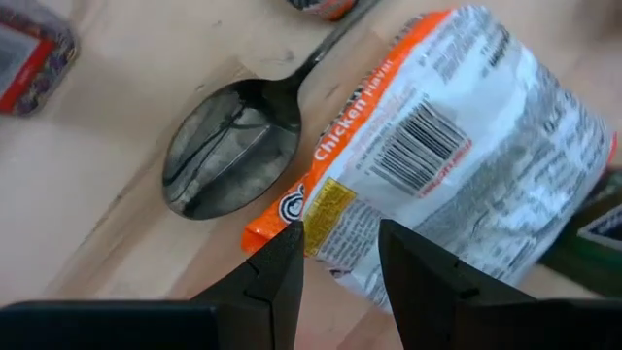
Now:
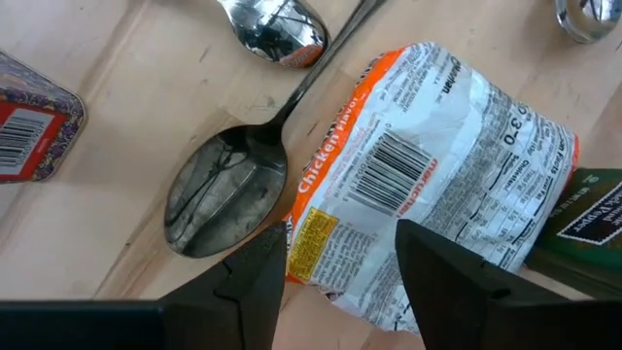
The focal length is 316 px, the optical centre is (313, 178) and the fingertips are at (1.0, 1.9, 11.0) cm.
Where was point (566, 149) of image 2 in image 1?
[604, 144]
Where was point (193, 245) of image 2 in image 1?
[193, 206]
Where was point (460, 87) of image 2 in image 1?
[507, 62]
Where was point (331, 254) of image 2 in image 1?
[342, 230]
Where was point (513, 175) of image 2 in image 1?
[546, 165]
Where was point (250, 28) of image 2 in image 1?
out of view
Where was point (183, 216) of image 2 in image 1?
[183, 175]
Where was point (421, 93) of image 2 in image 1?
[465, 63]
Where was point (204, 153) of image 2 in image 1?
[215, 104]
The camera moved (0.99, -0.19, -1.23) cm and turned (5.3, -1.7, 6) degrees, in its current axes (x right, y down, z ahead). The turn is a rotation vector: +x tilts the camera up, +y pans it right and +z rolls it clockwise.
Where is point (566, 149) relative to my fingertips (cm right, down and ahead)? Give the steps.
In image 1: (604, 144)
Lens distortion: small
With the camera's turn undone = (604, 144) rotated by (-5.3, 1.7, -6) degrees = (615, 142)
Disparity in x = 615 - 566 = 49 px
Pixels from centre = 615 - 313 = 302 px
Depth = (focal length · move right - pixels from centre · move ahead) / disparity = (316 · 0.99 - 302 · (-1.23)) / 49 = (312.84 - (-371.46)) / 49 = 684.3 / 49 = 14.0 cm
Right of the camera = (x - centre x) · depth / focal length = (566 - 313) · 14.0 / 316 = 11.2 cm
Down from the camera = (y - centre y) · depth / focal length = (149 - 178) · 14.0 / 316 = -1.3 cm
From the fingertips = (right, down, depth) - fingertips = (11.2, -1.3, 14.0) - (1.0, 1.9, 11.0) = (10.2, -3.2, 3.0) cm
Between the fingers? no
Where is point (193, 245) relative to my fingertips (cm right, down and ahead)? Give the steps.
In image 1: (193, 206)
Lens distortion: small
With the camera's turn undone = (193, 206) rotated by (-5.3, 1.7, -6) degrees = (207, 247)
Disparity in x = 207 - 193 = 14 px
Pixels from centre = 207 - 313 = -106 px
Depth = (focal length · move right - pixels from centre · move ahead) / disparity = (316 · 0.99 - (-106) · (-1.23)) / 14 = (312.84 - 130.38) / 14 = 182.46 / 14 = 13.0 cm
Right of the camera = (x - centre x) · depth / focal length = (193 - 313) · 13.0 / 316 = -4.9 cm
Down from the camera = (y - centre y) · depth / focal length = (245 - 178) · 13.0 / 316 = 2.8 cm
From the fingertips = (right, down, depth) - fingertips = (-4.9, 2.8, 13.0) - (1.0, 1.9, 11.0) = (-5.9, 0.9, 2.0) cm
Between the fingers? no
